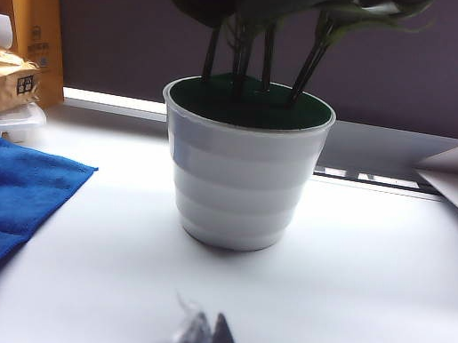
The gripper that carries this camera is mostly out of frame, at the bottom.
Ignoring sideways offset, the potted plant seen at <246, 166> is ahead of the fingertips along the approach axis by 22.6 cm.
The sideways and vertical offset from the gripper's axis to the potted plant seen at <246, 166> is 0.6 cm to the right and 8.0 cm down.
